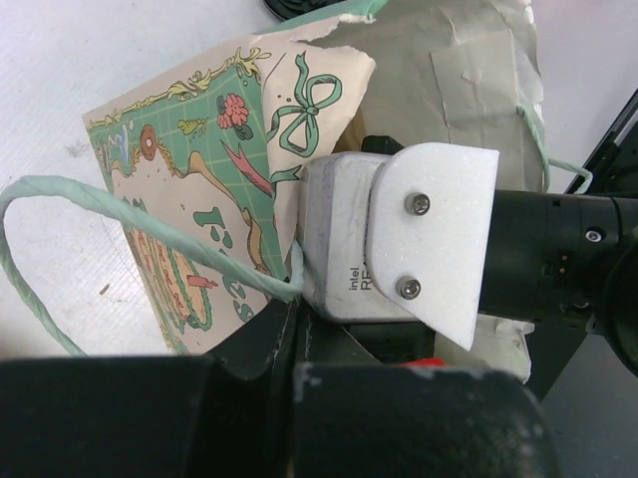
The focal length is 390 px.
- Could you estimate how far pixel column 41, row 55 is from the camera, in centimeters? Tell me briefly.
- In this image, the depth of pixel column 41, row 55 is roughly 33.6 centimeters.
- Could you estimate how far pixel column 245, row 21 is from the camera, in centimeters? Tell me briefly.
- In this image, the depth of pixel column 245, row 21 is roughly 37.5 centimeters.
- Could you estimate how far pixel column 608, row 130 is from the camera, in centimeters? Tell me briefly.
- In this image, the depth of pixel column 608, row 130 is roughly 49.1 centimeters.
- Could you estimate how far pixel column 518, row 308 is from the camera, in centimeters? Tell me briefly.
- In this image, the depth of pixel column 518, row 308 is roughly 15.7 centimeters.
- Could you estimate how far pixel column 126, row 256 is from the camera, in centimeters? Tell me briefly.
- In this image, the depth of pixel column 126, row 256 is roughly 36.4 centimeters.
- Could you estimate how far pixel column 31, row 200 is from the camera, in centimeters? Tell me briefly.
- In this image, the depth of pixel column 31, row 200 is roughly 34.2 centimeters.
